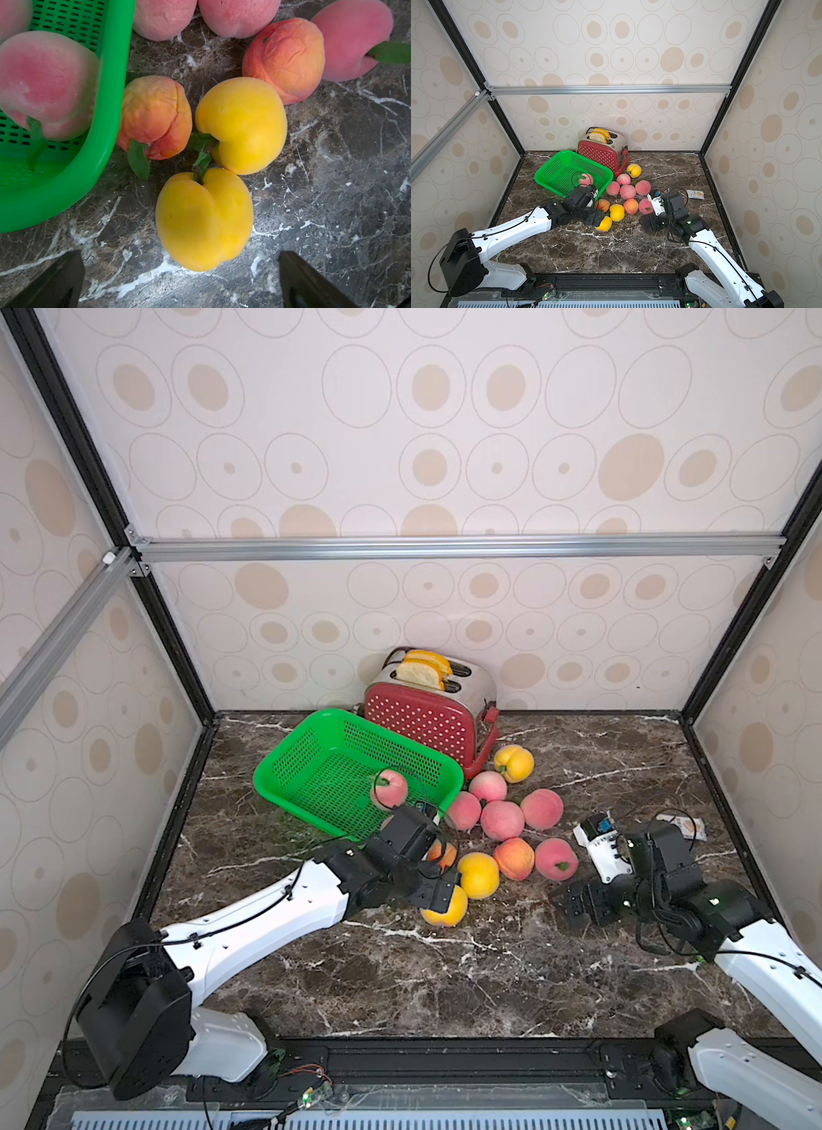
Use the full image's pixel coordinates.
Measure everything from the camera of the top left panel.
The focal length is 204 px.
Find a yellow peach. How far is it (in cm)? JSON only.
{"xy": [204, 219], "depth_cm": 14.4}
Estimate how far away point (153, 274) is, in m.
0.205
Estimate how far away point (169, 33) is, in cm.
19.8
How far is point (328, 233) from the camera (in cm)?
23.6
